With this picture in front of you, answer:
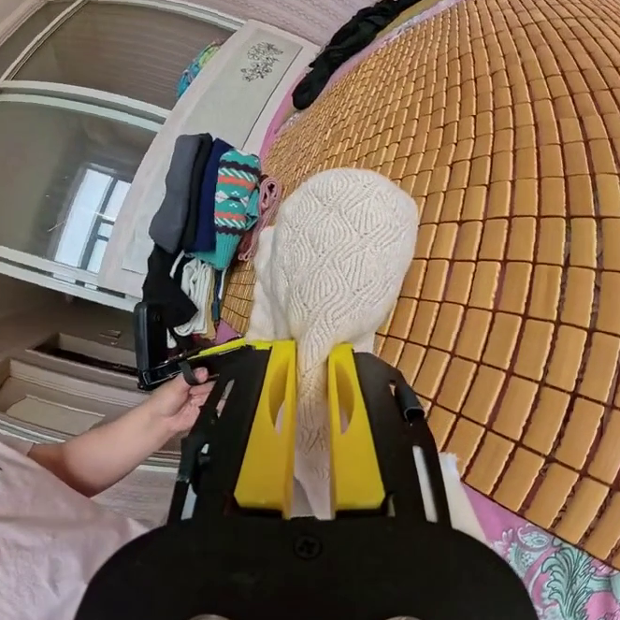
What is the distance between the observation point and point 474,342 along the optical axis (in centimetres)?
14.7

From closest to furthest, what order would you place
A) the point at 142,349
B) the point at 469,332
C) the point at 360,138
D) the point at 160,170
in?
the point at 469,332
the point at 142,349
the point at 360,138
the point at 160,170

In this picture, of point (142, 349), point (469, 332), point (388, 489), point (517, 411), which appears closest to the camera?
point (388, 489)

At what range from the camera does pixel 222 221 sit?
1.931ft

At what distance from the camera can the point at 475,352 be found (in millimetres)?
144

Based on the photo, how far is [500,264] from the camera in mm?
146

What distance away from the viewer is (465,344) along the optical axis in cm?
15.2

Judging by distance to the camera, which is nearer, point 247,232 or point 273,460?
point 273,460

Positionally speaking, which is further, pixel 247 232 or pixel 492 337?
pixel 247 232

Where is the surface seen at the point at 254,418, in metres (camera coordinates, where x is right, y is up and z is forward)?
(-0.017, -0.033, 0.076)

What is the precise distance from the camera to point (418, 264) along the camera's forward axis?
210 millimetres

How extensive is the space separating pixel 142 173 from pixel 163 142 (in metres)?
0.17

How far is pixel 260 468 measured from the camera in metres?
0.06

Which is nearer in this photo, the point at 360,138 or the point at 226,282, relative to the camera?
the point at 360,138

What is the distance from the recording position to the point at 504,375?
0.12 metres

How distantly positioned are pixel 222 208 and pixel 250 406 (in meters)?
0.60

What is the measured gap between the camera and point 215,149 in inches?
21.77

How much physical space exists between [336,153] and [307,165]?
4.78 inches

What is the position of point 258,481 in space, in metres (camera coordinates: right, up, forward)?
(-0.013, -0.043, 0.057)

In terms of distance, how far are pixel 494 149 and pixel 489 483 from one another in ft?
0.86

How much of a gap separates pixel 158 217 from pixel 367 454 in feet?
2.48

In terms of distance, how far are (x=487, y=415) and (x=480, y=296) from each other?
77 millimetres

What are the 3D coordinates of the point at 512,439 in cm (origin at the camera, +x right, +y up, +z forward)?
(11.2, -6.7, 10.5)
